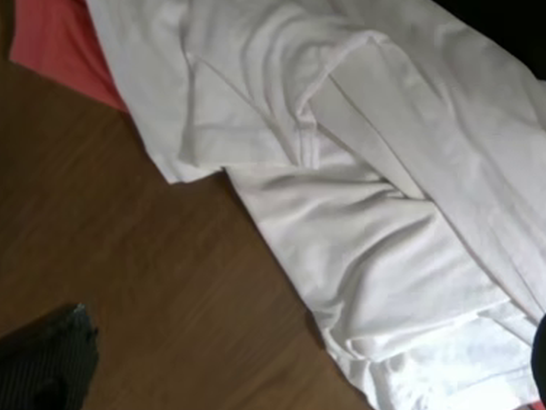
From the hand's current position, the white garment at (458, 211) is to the right.
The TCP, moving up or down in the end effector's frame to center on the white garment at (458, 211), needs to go 7.4 centimetres down.
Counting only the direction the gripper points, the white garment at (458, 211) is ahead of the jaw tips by 16.9 centimetres.
